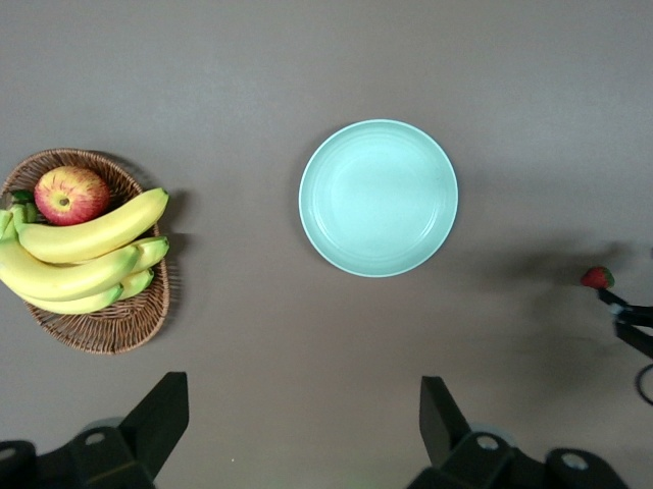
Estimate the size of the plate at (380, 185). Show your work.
Physical size ≈ 19.7 cm
Opposite edges: (299, 198), (457, 198)
Apparent size = 457 − 299 = 158 px
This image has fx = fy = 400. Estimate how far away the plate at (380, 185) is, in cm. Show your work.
Depth = focal length × physical size ÷ apparent size = 400 × 19.7 ÷ 158 = 49.9 cm
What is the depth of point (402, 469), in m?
0.63
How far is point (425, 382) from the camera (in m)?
0.14
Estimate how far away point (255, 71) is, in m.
0.48
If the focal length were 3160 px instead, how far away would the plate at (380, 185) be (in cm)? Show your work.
Depth = focal length × physical size ÷ apparent size = 3160 × 19.7 ÷ 158 = 394.0 cm
